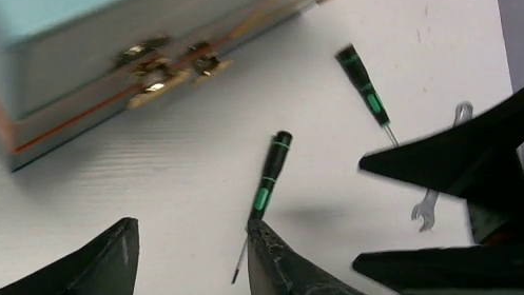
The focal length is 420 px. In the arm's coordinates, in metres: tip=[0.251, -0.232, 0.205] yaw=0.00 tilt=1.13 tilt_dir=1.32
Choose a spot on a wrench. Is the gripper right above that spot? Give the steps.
Wrench: pixel (423, 210)
Where the gripper would land: (83, 243)
Offset right in the picture ≈ 0.377 m
Offset up in the picture ≈ 0.046 m
Picture right, in the arm's axes = (cos(yaw), sin(yaw)) = (cos(0.00), sin(0.00)) = (1.000, 0.000)
Picture up, in the arm's axes = (-sin(yaw), cos(yaw)) = (0.000, 1.000)
Move = offset right × picture right + offset up × picture up = 0.377 × (1.000, 0.000) + 0.046 × (0.000, 1.000) = (0.377, 0.046) m
Goal = tip + move = (0.251, -0.232) + (0.377, 0.046) = (0.628, -0.186) m
Distance to move = √(0.377² + 0.046²) = 0.380 m
Lined up (within 0.02 m)? 0.380 ≥ 0.02, so no
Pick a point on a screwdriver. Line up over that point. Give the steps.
Screwdriver: pixel (280, 143)
Where the gripper would land: (83, 243)
Offset right in the picture ≈ 0.169 m
Offset up in the picture ≈ 0.096 m
Picture right, in the arm's axes = (cos(yaw), sin(yaw)) = (cos(0.00), sin(0.00)) = (1.000, 0.000)
Picture up, in the arm's axes = (-sin(yaw), cos(yaw)) = (0.000, 1.000)
Move = offset right × picture right + offset up × picture up = 0.169 × (1.000, 0.000) + 0.096 × (0.000, 1.000) = (0.169, 0.096) m
Goal = tip + move = (0.251, -0.232) + (0.169, 0.096) = (0.420, -0.136) m
Distance to move = √(0.169² + 0.096²) = 0.194 m
Lined up before moving (within 0.02 m)? 0.194 ≥ 0.02, so no
